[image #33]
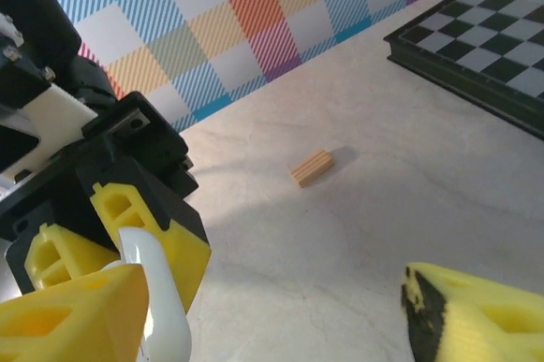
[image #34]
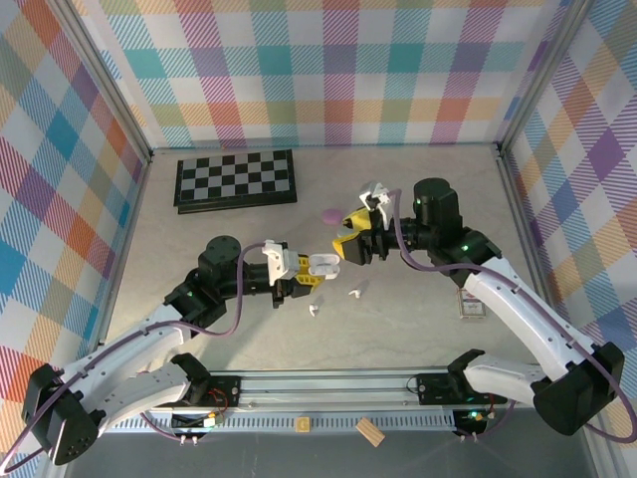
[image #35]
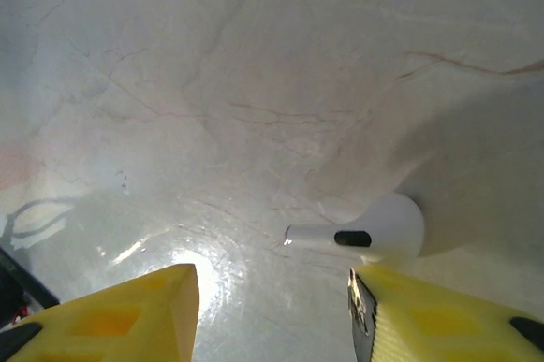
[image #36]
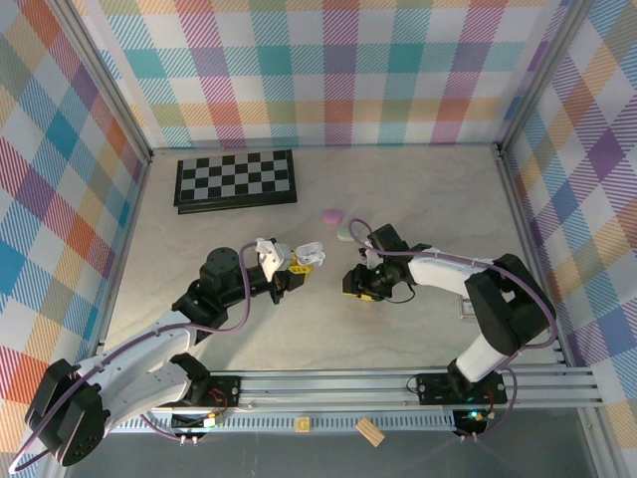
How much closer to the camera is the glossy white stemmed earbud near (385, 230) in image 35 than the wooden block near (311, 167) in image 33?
0.430 m
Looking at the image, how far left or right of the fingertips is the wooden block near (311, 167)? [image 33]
Right by 0.057 m
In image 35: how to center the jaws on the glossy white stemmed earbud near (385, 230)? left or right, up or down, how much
Right by 0.026 m, up by 0.017 m
